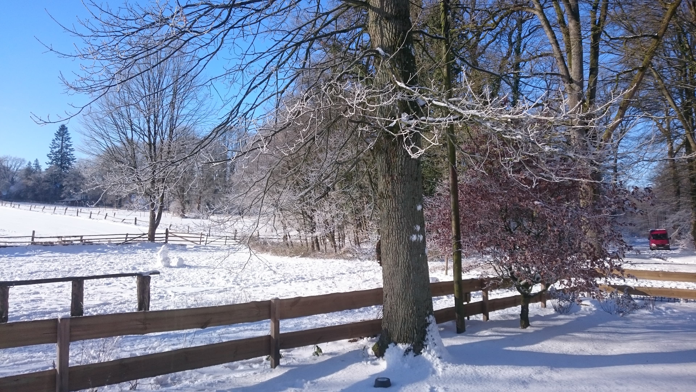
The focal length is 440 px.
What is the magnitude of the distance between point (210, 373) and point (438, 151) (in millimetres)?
9906

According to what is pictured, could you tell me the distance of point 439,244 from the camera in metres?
7.90

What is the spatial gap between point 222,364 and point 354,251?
672 inches

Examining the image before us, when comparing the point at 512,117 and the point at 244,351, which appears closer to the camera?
the point at 512,117

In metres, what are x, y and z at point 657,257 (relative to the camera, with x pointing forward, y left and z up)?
(9.21, -6.53, -1.29)

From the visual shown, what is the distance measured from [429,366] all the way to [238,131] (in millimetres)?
4558

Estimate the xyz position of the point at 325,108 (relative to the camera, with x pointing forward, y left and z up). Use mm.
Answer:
(5957, 305, 1193)

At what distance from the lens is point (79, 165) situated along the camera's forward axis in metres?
47.9

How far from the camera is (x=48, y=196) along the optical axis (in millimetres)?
76875

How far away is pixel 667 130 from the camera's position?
34.7 ft

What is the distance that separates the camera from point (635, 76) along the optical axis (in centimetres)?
1104

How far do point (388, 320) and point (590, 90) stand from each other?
894 centimetres

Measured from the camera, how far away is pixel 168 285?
44.5ft

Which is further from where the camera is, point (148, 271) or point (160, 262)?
point (160, 262)

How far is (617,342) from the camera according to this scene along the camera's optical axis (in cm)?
649

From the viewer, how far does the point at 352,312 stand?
9102 millimetres

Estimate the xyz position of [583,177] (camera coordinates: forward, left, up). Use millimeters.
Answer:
(6695, -3614, 290)

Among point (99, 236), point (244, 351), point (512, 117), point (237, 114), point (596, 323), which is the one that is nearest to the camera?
point (512, 117)

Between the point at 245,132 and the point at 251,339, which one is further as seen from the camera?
the point at 245,132

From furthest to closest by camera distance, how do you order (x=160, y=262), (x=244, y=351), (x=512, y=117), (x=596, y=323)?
(x=160, y=262), (x=596, y=323), (x=244, y=351), (x=512, y=117)

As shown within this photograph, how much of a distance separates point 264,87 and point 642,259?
767 inches

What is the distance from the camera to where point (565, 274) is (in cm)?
649

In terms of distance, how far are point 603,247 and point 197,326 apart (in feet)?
20.2
